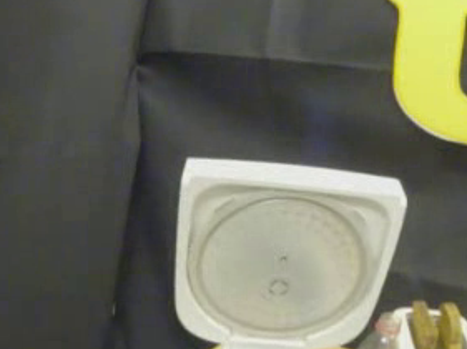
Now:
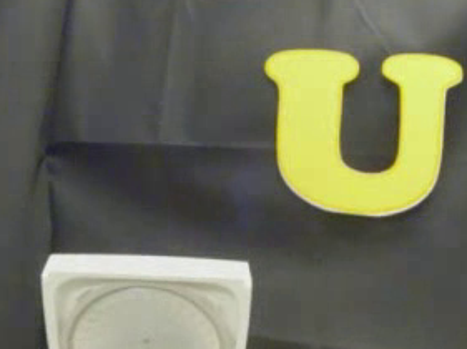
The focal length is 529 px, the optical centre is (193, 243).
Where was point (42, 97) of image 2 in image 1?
[135, 8]
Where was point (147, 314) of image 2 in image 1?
[289, 230]
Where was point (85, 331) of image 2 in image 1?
[218, 245]
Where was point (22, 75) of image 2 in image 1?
out of view
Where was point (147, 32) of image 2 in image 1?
out of view
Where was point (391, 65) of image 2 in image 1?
out of view
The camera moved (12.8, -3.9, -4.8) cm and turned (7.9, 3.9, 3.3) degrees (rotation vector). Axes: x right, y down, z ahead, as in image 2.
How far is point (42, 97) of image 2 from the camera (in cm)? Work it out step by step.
In image 1: (135, 8)
Lens distortion: too large to triangulate
Depth ≈ 121.4 cm
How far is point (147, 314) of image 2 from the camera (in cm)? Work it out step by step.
In image 1: (289, 230)
Lens distortion: too large to triangulate
Depth ≈ 65.1 cm
